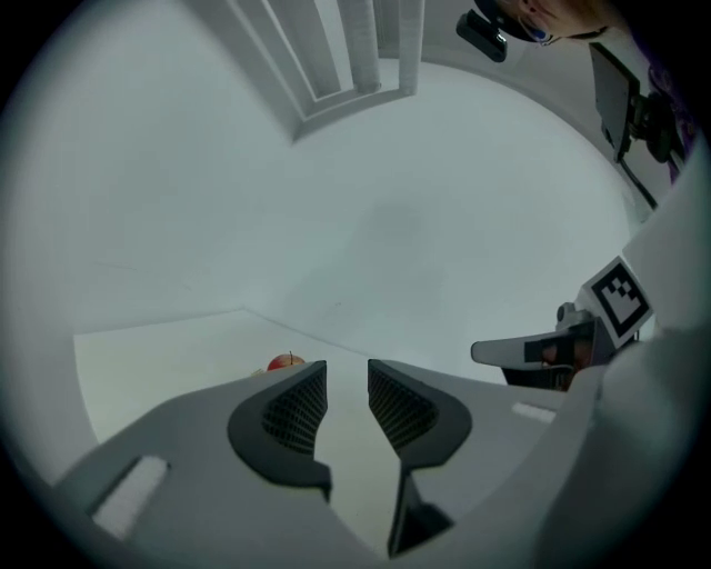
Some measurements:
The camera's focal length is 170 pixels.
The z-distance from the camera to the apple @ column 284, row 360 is 28 cm.
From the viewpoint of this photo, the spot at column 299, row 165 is 65 cm away.
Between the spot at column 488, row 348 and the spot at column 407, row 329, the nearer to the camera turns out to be the spot at column 488, row 348.
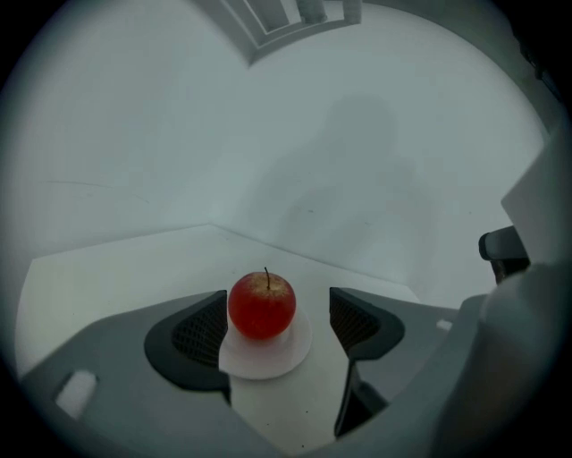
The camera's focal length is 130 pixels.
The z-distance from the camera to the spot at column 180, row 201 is 41 cm.
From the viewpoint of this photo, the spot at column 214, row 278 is 24 cm away.
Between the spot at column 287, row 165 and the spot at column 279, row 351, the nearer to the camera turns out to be the spot at column 279, row 351.
